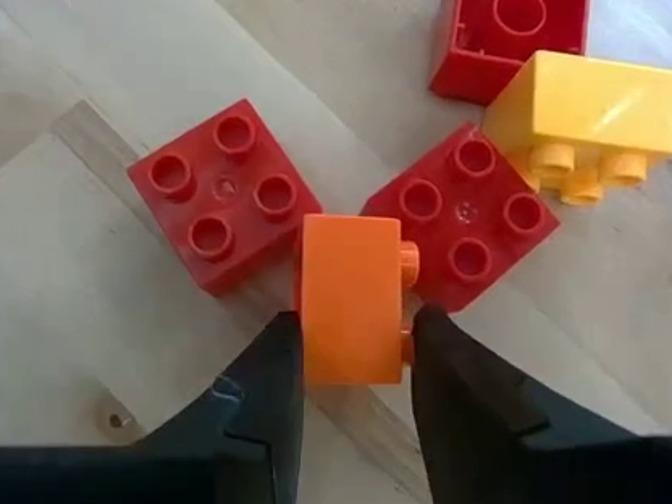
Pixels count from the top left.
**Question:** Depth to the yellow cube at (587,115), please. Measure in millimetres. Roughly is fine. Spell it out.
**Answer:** one hundred eleven millimetres

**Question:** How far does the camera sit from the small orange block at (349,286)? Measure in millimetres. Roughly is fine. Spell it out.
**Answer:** one hundred millimetres

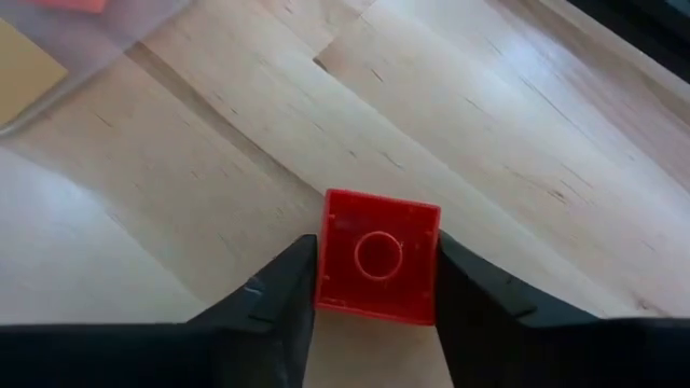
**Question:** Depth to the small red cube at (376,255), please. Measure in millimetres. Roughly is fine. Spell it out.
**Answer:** ninety-nine millimetres

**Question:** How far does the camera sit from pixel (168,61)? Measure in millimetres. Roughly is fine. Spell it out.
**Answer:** one hundred thirty-two millimetres

